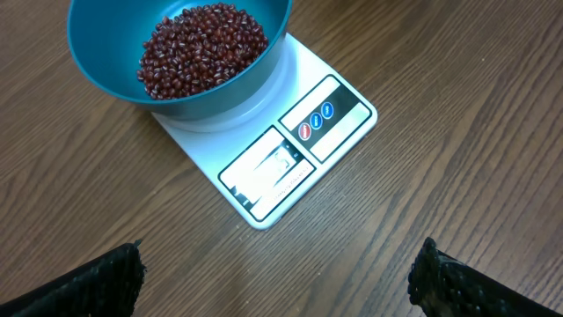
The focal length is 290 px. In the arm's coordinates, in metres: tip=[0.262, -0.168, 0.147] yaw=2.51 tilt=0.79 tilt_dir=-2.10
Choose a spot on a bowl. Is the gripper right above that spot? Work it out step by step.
Bowl: pixel (110, 25)
Going straight down, the gripper lands at: (299, 257)
Offset right in the picture: about -0.154 m
Offset up in the picture: about 0.183 m
Picture right, in the arm's axes = (cos(yaw), sin(yaw)) = (cos(2.51), sin(2.51)) = (-0.807, 0.590)
Picture up, in the arm's axes = (-sin(yaw), cos(yaw)) = (-0.590, -0.807)
Move = offset right * picture right + offset up * picture up = -0.154 * (-0.807, 0.590) + 0.183 * (-0.590, -0.807) = (0.016, -0.239) m
Target = tip + move = (0.262, -0.168) + (0.016, -0.239) = (0.278, -0.407) m
Distance to move = sqrt(0.016^2 + (-0.239)^2) = 0.240 m
Lined up (within 0.02 m)? 0.240 >= 0.02, so no
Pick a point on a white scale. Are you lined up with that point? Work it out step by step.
White scale: pixel (265, 149)
Going straight down, the gripper lands at: (299, 257)
Offset right in the picture: about -0.028 m
Offset up in the picture: about 0.090 m
Picture right, in the arm's axes = (cos(yaw), sin(yaw)) = (cos(2.51), sin(2.51)) = (-0.807, 0.590)
Picture up, in the arm's axes = (-sin(yaw), cos(yaw)) = (-0.590, -0.807)
Move = offset right * picture right + offset up * picture up = -0.028 * (-0.807, 0.590) + 0.090 * (-0.590, -0.807) = (-0.031, -0.089) m
Target = tip + move = (0.262, -0.168) + (-0.031, -0.089) = (0.231, -0.257) m
Distance to move = sqrt((-0.031)^2 + (-0.089)^2) = 0.094 m
Lined up (within 0.02 m)? 0.094 >= 0.02, so no
